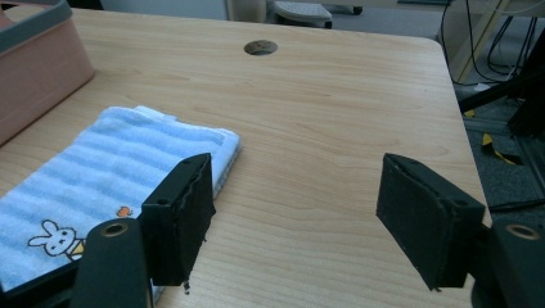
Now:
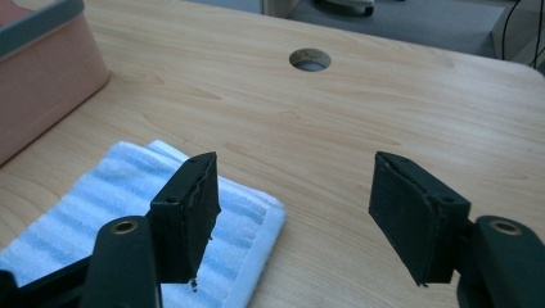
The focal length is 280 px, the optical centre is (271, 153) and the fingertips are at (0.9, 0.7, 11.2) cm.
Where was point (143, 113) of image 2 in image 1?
[126, 94]
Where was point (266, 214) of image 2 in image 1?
[225, 139]
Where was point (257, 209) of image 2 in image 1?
[218, 135]
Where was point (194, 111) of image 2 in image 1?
[168, 89]
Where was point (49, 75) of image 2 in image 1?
[47, 65]
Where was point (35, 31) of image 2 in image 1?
[36, 29]
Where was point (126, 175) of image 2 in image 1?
[116, 127]
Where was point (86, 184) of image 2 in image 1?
[85, 137]
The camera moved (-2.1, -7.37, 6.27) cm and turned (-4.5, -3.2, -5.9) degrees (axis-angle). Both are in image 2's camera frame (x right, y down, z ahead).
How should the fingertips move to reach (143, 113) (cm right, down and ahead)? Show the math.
Match in image 1: (126, 94)
Lens distortion: small
Without the rotation = (126, 94) rotated by (4.5, 3.2, 5.9) degrees = (150, 59)
Disparity in y = 59 - 113 = -54 px
Pixels from centre = 59 - 153 = -94 px
Depth = (focal length * move down - pixels from centre * move ahead) / disparity = (280 * (-7.37) - (-94) * 6.27) / (-54) = (-2063.6 - (-589.38)) / (-54) = -1474.22 / (-54) = 27.3 cm
Right of the camera ~ -12.6 cm
Down from the camera ~ -3.9 cm
From the fingertips = (right, down, depth) - fingertips = (-12.6, -3.9, 27.3) - (0.9, 0.7, 11.2) = (-13.5, -4.6, 16.1) cm
If I closed now, would that point be between the fingertips? no
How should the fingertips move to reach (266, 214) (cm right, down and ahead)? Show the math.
Match in image 1: (225, 139)
Lens distortion: small
Without the rotation = (225, 139) rotated by (4.5, 3.2, 5.9) degrees = (243, 113)
Disparity in y = 113 - 214 = -101 px
Pixels from centre = 113 - 153 = -40 px
Depth = (focal length * move down - pixels from centre * move ahead) / disparity = (280 * (-7.37) - (-40) * 6.27) / (-101) = (-2063.6 - (-250.8)) / (-101) = -1812.8 / (-101) = 17.9 cm
Right of the camera = (x - centre x) * depth / focal length = (266 - 271) * 17.9 / 280 = -0.3 cm
Down from the camera = (y - centre y) * depth / focal length = (214 - 153) * 17.9 / 280 = 3.9 cm
From the fingertips = (right, down, depth) - fingertips = (-0.3, 3.9, 17.9) - (0.9, 0.7, 11.2) = (-1.2, 3.2, 6.7) cm
If I closed now, would that point be between the fingertips? no
